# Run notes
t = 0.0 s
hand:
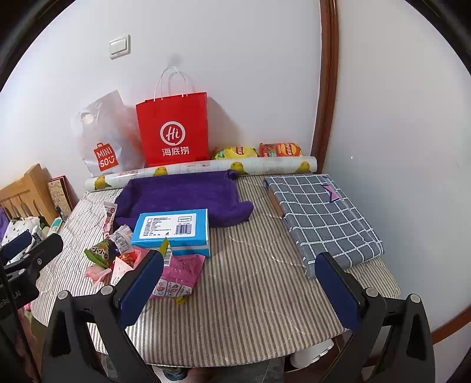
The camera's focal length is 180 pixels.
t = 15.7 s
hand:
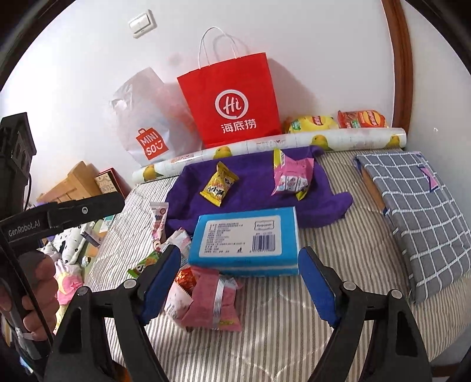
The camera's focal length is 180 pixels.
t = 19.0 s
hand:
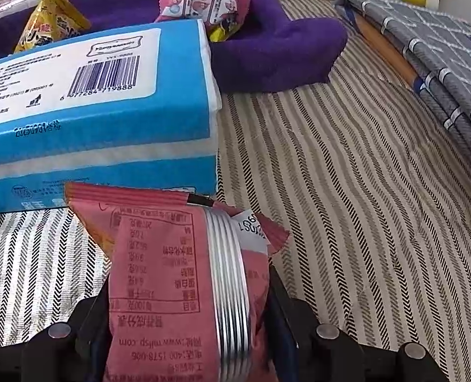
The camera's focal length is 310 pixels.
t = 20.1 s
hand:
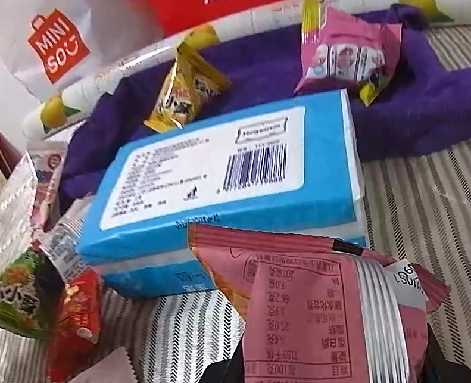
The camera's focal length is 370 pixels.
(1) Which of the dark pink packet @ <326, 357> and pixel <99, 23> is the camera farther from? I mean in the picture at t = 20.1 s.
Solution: Pixel <99, 23>
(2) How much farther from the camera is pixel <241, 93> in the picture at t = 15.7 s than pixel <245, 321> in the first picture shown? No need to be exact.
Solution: 0.14 metres
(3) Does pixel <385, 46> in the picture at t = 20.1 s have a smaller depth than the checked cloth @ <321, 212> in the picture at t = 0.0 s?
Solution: Yes
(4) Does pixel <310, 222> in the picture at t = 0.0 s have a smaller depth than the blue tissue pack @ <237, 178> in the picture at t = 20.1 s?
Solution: No
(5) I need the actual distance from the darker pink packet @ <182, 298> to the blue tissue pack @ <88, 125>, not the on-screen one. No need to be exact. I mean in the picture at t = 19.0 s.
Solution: Approx. 0.08 metres
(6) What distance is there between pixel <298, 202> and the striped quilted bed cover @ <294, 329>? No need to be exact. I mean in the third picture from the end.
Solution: Approx. 0.23 metres
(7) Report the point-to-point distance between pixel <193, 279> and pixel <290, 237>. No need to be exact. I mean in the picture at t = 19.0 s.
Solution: Approx. 0.07 metres
